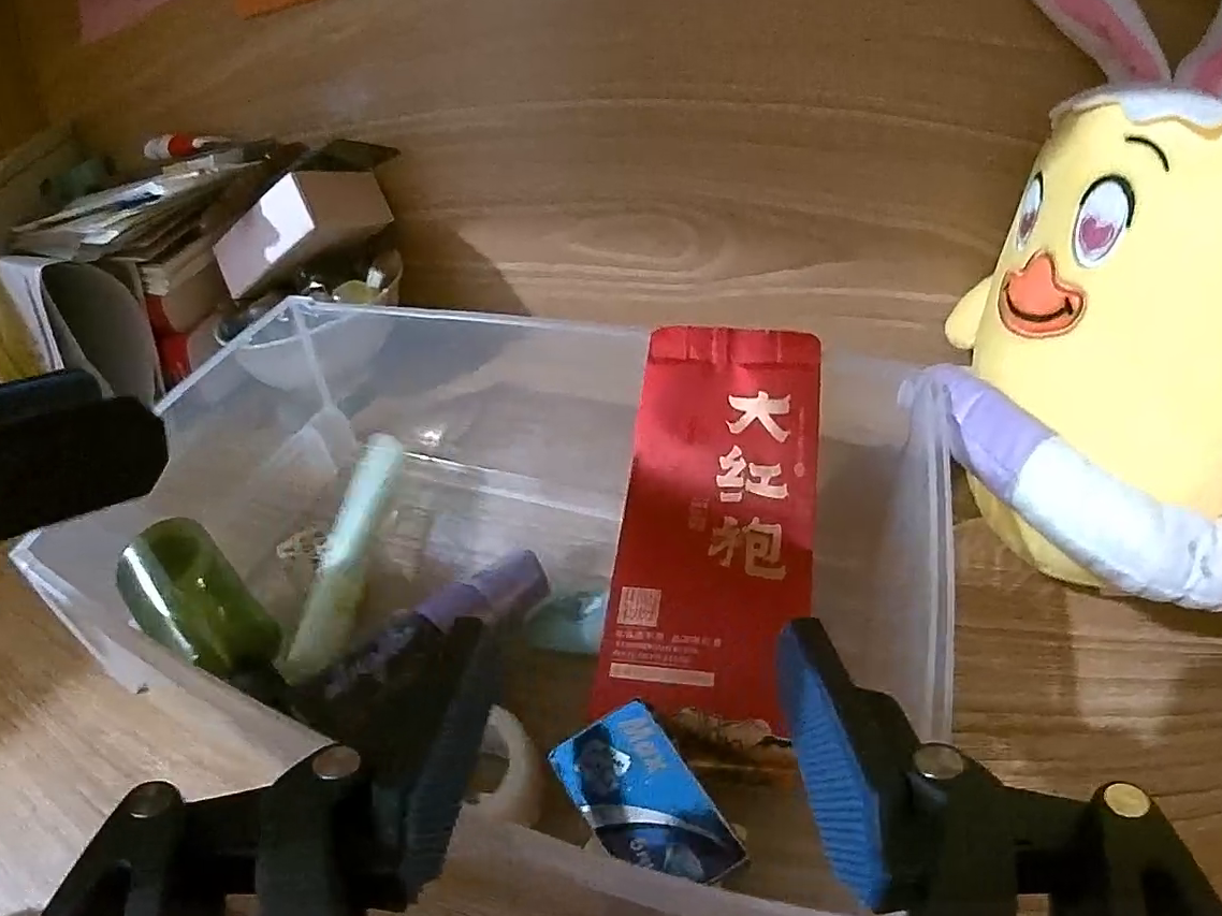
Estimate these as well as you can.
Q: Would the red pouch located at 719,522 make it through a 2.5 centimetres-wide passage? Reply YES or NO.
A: NO.
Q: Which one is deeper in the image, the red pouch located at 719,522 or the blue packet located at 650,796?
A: The red pouch is further away.
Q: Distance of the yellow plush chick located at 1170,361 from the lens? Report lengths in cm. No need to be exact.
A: Roughly 13 centimetres.
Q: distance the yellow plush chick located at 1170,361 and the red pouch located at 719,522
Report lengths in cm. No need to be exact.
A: Around 14 centimetres.
